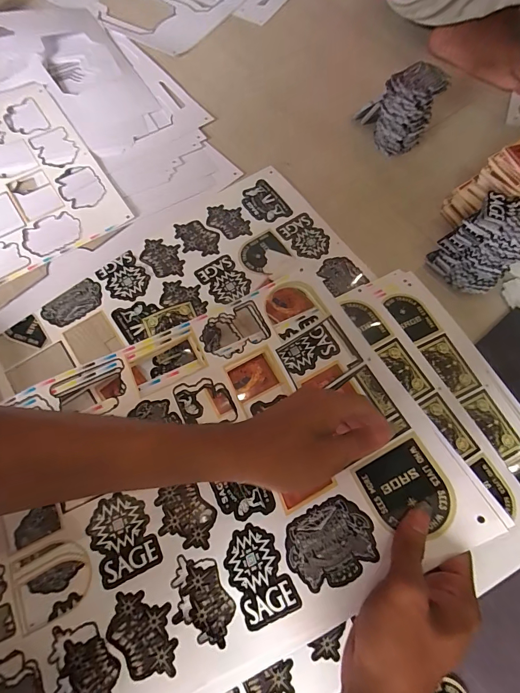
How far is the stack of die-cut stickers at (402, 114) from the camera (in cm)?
55.6
